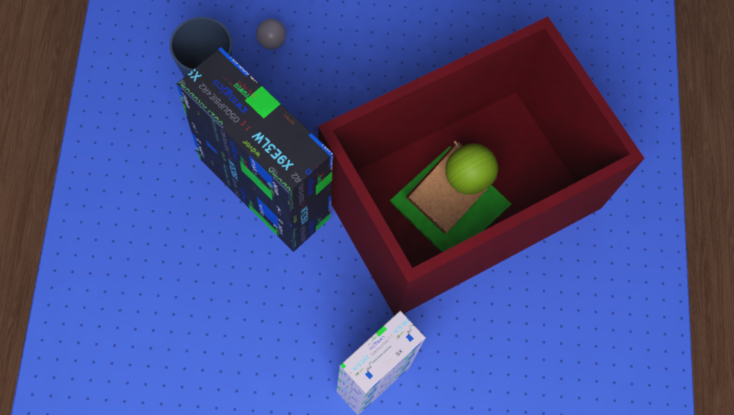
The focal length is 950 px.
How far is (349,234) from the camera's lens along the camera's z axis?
1167 millimetres

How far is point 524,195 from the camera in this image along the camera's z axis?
119.8cm

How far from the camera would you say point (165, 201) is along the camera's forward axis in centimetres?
117.5

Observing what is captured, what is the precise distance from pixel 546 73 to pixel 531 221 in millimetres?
209

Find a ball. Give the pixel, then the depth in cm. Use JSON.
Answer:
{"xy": [271, 34], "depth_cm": 121.7}

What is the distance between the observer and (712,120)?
7.349 feet

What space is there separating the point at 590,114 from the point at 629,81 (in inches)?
8.34

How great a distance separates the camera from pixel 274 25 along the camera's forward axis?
122.0 centimetres

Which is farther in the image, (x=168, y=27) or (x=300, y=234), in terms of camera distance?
(x=168, y=27)

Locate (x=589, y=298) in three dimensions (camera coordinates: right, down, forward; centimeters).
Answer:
(27.2, 11.2, 116.1)

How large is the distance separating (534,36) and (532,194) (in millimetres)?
210

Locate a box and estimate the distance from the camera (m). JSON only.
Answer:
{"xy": [258, 148], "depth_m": 0.975}

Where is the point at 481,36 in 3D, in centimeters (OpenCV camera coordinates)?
(15.4, -23.0, 127.4)

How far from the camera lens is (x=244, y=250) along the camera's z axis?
1.16m

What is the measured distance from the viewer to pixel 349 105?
4.039 ft

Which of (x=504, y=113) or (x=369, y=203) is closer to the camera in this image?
(x=369, y=203)

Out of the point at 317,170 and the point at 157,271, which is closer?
the point at 317,170

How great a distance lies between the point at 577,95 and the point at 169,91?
0.52 m

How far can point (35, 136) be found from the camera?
214.3cm
